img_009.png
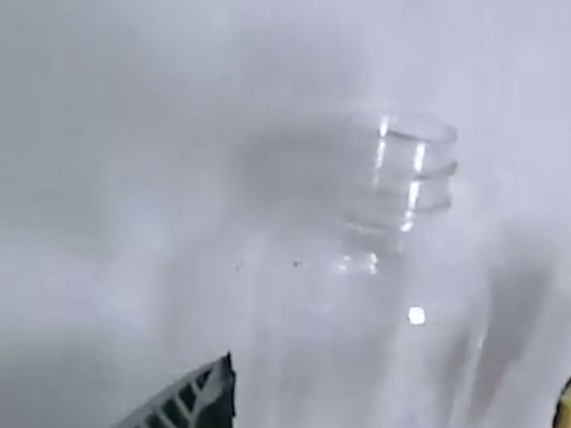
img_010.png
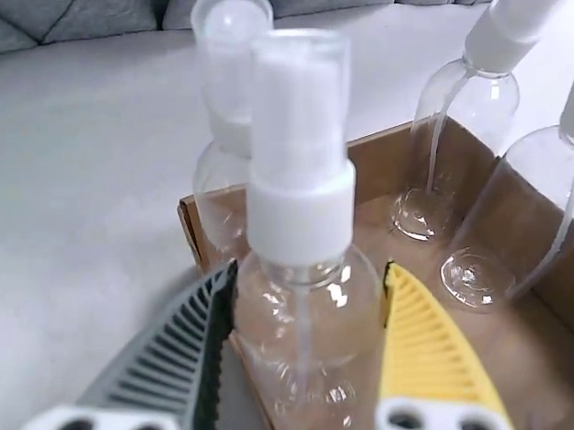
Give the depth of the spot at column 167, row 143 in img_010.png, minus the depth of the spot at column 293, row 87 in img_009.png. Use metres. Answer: 0.135
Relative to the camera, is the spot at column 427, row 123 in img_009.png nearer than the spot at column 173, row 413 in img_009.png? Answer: No.
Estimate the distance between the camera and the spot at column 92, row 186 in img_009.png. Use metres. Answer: 0.143
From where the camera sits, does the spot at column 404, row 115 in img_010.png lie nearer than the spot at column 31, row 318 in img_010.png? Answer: No.
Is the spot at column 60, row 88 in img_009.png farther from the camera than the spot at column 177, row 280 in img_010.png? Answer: No.
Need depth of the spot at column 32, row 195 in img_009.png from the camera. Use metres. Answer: 0.143
